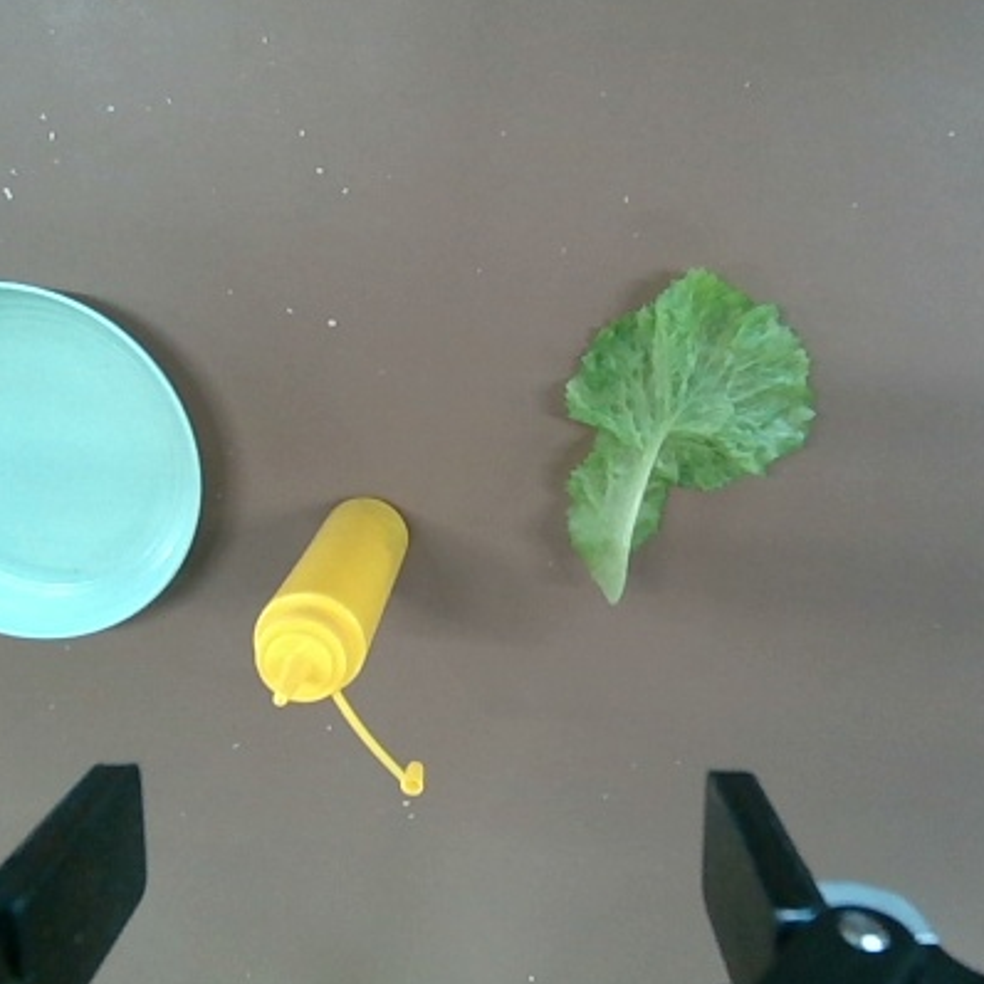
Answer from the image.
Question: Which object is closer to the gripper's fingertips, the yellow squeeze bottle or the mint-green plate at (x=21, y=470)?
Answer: The yellow squeeze bottle.

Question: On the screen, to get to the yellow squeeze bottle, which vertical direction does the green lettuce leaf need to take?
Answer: Down.

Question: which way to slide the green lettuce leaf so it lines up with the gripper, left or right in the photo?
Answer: Left.

